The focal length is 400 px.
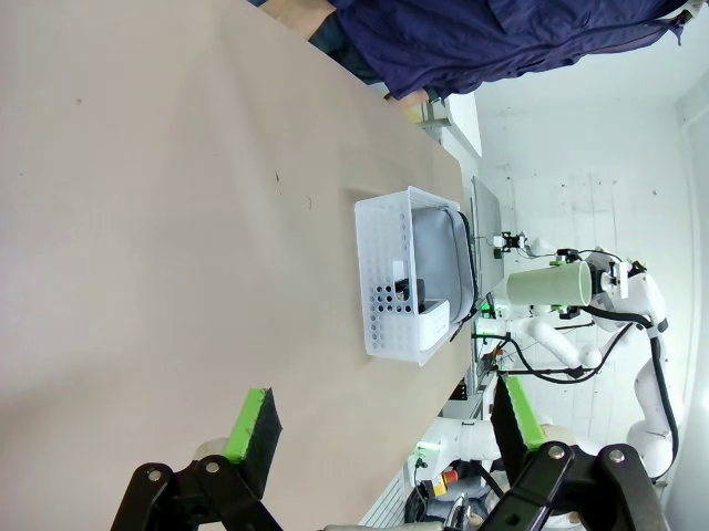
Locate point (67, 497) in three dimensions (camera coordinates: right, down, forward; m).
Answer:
(-0.164, 0.117, 0.156)

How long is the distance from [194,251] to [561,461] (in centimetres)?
25.2

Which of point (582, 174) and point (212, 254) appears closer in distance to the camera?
point (212, 254)

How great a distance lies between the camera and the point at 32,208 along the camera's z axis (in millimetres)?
154

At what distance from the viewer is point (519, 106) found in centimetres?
322.3

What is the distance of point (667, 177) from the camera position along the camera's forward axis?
106.81 inches

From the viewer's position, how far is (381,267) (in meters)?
0.481

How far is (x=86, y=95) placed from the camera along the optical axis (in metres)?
0.177

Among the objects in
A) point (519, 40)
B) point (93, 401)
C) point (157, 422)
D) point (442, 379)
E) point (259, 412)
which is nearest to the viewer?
point (259, 412)

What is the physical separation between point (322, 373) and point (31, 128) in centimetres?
34.3

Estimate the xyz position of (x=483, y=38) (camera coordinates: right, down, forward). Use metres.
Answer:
(0.157, -0.323, 0.434)

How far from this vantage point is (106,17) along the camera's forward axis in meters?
0.177

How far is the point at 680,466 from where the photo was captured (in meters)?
2.804

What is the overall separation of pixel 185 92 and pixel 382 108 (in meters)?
0.400

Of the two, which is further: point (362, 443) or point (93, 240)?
point (362, 443)

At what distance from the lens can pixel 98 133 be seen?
0.620ft

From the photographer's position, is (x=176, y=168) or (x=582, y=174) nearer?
(x=176, y=168)

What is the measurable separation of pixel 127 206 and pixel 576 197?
3.632 meters

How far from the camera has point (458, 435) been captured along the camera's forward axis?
1143 millimetres

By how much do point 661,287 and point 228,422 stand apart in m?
3.782

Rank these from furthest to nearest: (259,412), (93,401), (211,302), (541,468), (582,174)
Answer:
(582,174) > (211,302) > (93,401) > (259,412) > (541,468)

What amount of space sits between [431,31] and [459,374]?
793mm

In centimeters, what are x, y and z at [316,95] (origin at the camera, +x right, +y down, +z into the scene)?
(-5.2, -21.5, 41.3)
